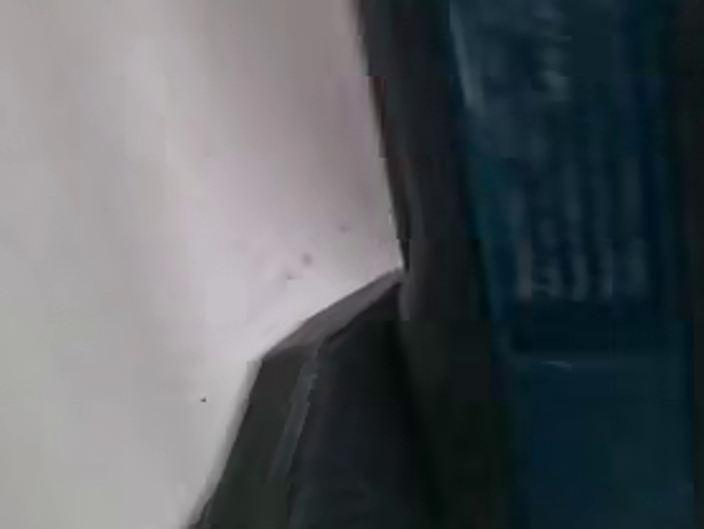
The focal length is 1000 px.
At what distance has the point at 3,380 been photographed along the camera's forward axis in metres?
0.130

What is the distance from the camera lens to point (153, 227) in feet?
0.368

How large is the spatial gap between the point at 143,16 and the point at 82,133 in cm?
1.6

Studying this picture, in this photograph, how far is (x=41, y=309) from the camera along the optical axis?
4.82 inches

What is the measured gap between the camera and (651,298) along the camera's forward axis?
0.230 ft

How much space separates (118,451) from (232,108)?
5.0 cm

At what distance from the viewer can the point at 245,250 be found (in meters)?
0.110

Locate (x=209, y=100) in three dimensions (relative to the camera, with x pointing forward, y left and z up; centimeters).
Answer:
(10.3, 1.4, 1.7)

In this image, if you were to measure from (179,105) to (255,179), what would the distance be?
0.034ft

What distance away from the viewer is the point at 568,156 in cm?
6.6

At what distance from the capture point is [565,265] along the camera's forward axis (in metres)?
0.070

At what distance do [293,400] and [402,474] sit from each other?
12 mm

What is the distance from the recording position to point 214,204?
4.27 inches

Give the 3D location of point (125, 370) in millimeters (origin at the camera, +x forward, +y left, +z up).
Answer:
(124, 26, -12)

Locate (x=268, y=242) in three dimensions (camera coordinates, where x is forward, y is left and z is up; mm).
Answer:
(109, 9, 2)

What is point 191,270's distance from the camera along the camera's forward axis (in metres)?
0.114

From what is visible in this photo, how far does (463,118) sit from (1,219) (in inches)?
2.66

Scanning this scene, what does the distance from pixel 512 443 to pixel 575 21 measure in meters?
0.034
